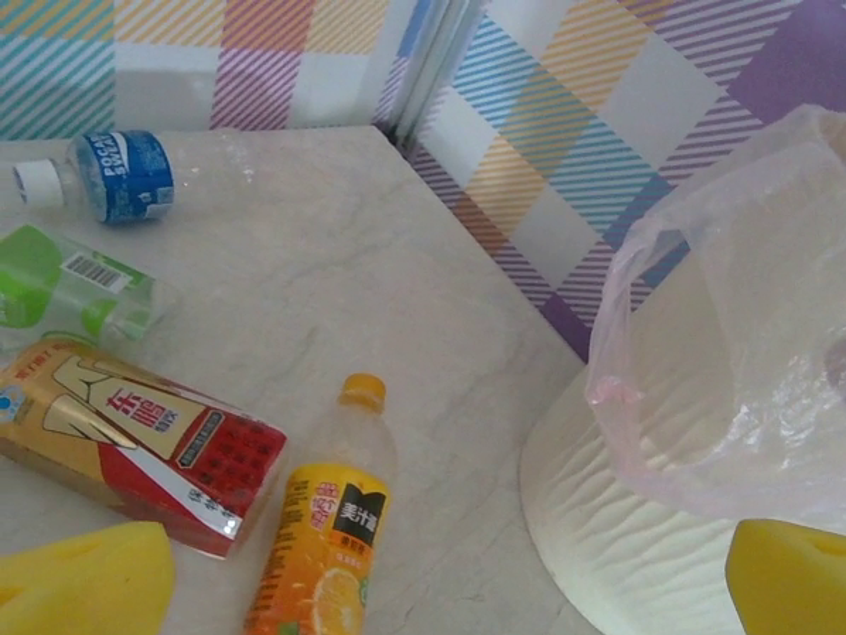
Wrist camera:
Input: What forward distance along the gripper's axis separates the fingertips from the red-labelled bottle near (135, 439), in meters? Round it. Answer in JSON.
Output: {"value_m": 0.15}
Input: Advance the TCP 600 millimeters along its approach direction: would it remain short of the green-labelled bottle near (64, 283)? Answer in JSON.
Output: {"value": false}
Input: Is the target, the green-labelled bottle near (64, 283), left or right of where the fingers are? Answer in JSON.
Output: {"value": "left"}
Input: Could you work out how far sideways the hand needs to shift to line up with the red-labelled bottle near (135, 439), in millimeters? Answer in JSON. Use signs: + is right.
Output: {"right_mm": -152}
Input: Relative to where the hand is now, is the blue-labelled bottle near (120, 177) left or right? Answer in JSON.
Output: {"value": "left"}
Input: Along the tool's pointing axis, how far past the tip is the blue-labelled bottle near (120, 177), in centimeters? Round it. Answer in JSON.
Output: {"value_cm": 33}
